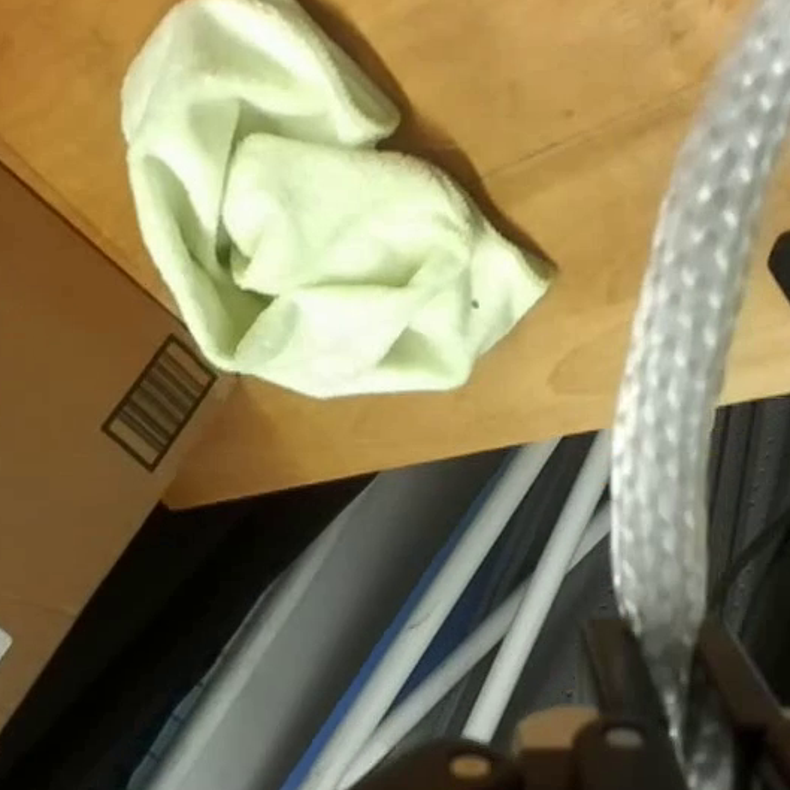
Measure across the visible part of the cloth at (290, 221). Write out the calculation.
True span ≈ 19.0 cm
Opposite edges: (137, 59), (448, 388)
Apparent span = sqrt((448 - 137)^2 + (388 - 59)^2) = 453 px
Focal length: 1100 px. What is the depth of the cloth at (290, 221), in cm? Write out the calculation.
Depth = focal length * true span / apparent span = 1100 * 19.0 / 453 = 46.1 cm
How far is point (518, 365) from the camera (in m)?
0.554
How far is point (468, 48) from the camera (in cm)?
41.3
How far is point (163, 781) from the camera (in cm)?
110.5
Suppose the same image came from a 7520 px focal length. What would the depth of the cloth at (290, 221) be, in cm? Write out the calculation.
Depth = focal length * true span / apparent span = 7520 * 19.0 / 453 = 315.4 cm
